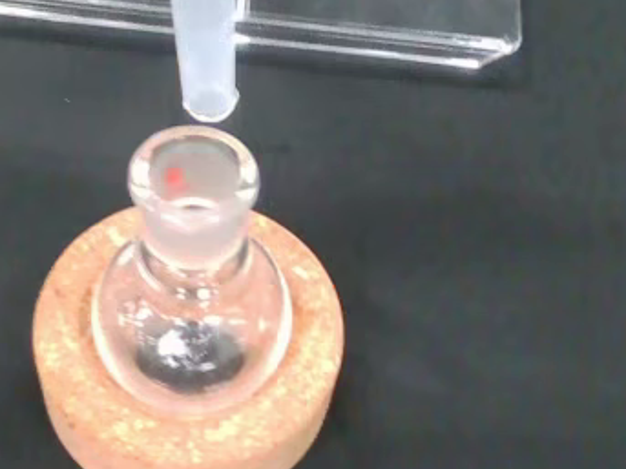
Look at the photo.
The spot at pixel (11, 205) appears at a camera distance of 33 cm.
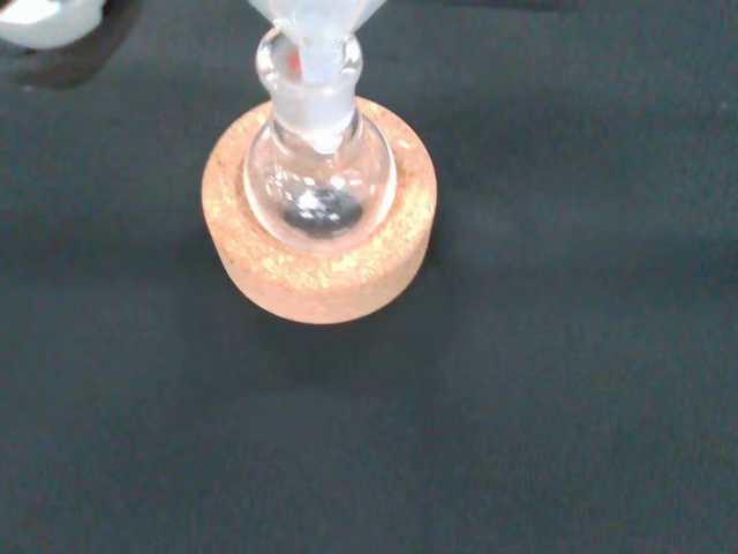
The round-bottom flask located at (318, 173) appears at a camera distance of 21 cm.
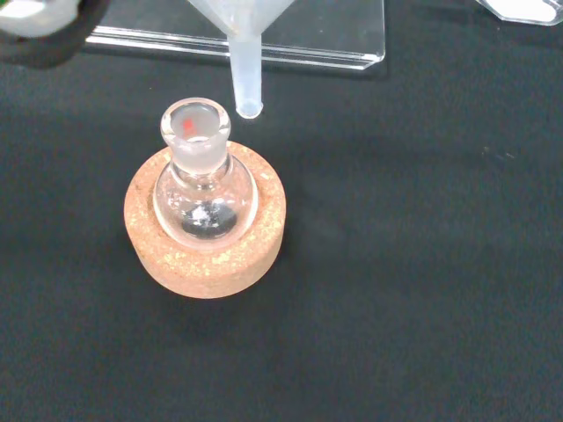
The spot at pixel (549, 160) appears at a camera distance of 33 cm.
